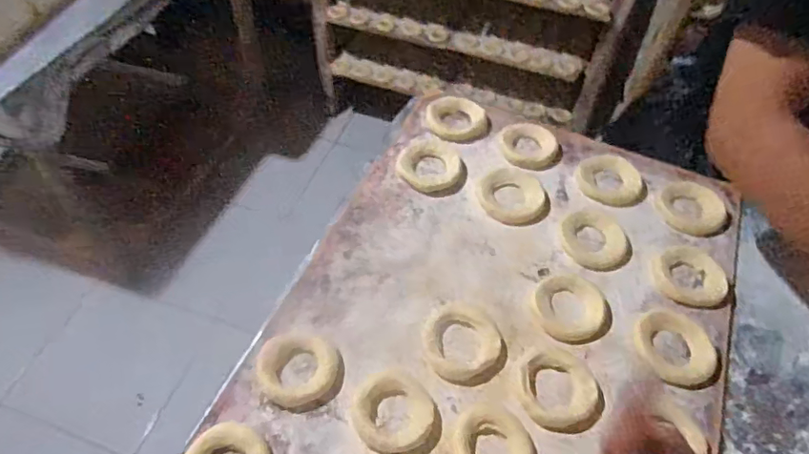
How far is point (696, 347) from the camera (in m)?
0.530
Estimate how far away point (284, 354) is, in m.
0.507
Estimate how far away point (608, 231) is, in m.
0.610
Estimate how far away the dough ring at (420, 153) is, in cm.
67.6
